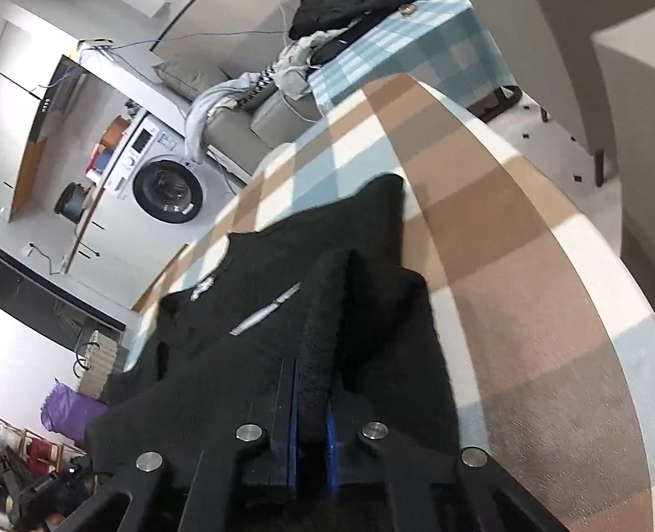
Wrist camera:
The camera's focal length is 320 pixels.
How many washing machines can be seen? One
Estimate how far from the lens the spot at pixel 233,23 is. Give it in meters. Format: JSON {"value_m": 1.70}
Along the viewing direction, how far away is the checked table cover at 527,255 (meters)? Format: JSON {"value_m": 0.15}
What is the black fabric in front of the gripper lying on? It is lying on a surface covered with a brown, white and blue checked cloth.
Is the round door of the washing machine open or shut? The washing machine's door is shut.
